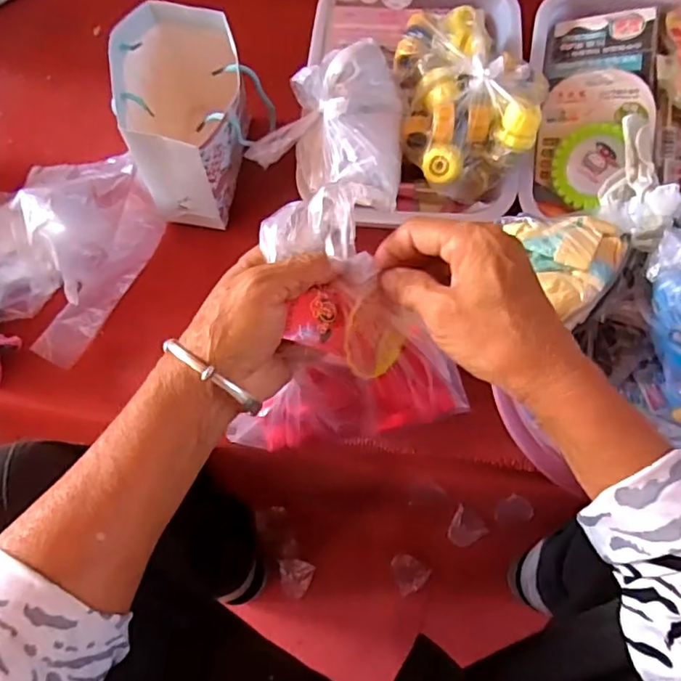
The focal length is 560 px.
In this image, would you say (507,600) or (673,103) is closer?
(673,103)

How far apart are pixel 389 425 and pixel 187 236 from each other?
0.373 m

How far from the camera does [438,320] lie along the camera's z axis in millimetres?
273

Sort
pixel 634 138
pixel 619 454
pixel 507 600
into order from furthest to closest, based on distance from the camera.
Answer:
pixel 507 600 → pixel 634 138 → pixel 619 454

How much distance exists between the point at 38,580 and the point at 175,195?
15.84 inches

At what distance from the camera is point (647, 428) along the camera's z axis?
0.258m

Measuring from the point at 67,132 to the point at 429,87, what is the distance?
486 mm

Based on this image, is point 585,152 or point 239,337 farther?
point 585,152

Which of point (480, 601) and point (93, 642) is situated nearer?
point (93, 642)

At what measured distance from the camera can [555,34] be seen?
604mm

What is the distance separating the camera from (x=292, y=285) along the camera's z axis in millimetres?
293

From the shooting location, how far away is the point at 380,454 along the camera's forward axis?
668 millimetres

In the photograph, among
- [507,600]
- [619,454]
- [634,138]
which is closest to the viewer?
[619,454]

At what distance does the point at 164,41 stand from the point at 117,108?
93 millimetres

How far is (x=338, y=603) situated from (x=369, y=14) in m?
0.676

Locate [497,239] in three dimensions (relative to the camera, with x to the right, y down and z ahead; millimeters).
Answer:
(77, -49, 272)

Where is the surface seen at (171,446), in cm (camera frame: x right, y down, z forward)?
(-8.6, 5.4, 28.4)

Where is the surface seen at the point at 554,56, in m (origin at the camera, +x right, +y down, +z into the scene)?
(0.230, -0.306, 0.600)

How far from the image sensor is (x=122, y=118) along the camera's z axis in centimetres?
49.7

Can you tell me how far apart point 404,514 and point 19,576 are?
0.527 m

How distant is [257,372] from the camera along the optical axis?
0.994 feet

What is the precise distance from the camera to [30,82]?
0.726 meters

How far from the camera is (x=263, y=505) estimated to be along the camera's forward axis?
719 millimetres
